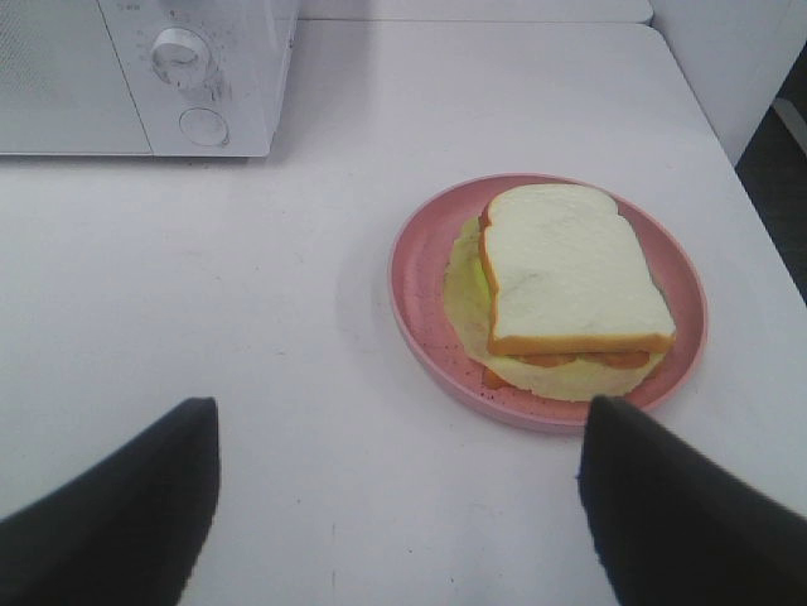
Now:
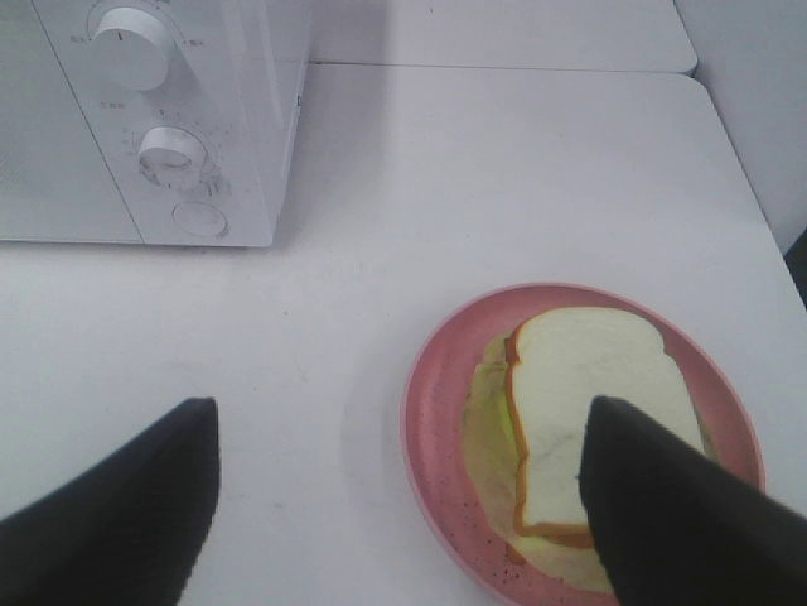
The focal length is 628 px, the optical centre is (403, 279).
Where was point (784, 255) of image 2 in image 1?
[734, 167]
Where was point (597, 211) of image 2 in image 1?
[562, 129]
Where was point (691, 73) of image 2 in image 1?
[648, 23]
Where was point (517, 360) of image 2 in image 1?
[489, 223]
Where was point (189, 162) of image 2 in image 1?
[196, 58]
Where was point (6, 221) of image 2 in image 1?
[31, 135]
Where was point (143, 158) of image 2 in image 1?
[155, 55]
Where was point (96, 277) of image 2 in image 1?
[111, 187]
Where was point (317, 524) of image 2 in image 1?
[315, 368]
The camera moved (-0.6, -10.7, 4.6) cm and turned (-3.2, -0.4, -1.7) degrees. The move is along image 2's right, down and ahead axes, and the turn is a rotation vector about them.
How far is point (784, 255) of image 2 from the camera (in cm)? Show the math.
Match in image 1: (734, 167)
Lens distortion: small
Without the rotation = (734, 167) rotated by (3.2, 0.4, 1.7) degrees = (747, 140)
Shift in y = 140 - 255 = -115 px
Pixels from centre = 140 - 279 = -139 px
Depth = (focal length * move down - pixels from centre * move ahead) / shift = (628 * (-10.7) - (-139) * 4.6) / (-115) = (-6719.6 - (-639.4)) / (-115) = -6080.2 / (-115) = 52.9 cm
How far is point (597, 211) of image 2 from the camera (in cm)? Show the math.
Match in image 1: (562, 129)
Lens distortion: small
Without the rotation = (562, 129) rotated by (3.2, 0.4, 1.7) degrees = (574, 96)
Shift in y = 96 - 211 = -115 px
Pixels from centre = 96 - 279 = -183 px
Depth = (focal length * move down - pixels from centre * move ahead) / shift = (628 * (-10.7) - (-183) * 4.6) / (-115) = (-6719.6 - (-841.8)) / (-115) = -5877.8 / (-115) = 51.1 cm
